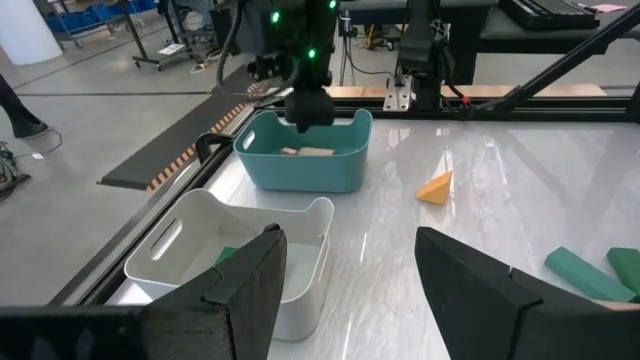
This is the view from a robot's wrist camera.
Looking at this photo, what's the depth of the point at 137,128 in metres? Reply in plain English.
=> I'd say 3.06 metres.
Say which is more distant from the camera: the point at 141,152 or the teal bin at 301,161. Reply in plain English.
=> It's the point at 141,152.
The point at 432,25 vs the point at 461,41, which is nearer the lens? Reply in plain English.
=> The point at 432,25, I think.
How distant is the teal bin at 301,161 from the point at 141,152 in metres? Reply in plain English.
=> 2.64 metres
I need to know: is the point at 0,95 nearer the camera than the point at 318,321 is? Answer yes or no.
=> no
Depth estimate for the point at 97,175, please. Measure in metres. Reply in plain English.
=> Estimated at 2.48 metres.
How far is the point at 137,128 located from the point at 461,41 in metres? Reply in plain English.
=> Approximately 3.03 metres.
